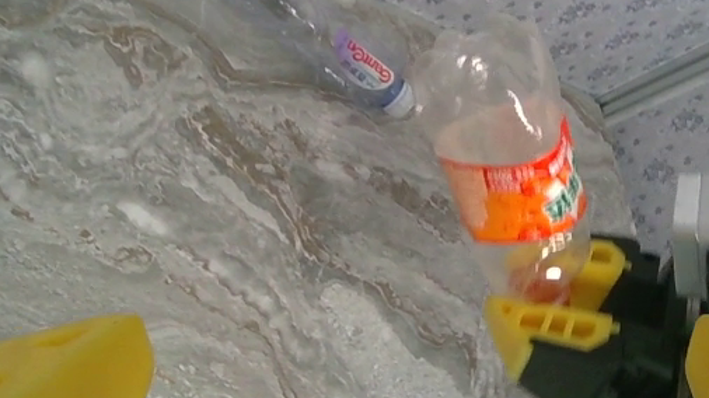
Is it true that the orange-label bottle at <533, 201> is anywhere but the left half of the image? yes
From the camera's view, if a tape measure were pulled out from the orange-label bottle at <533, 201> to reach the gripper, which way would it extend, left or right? left
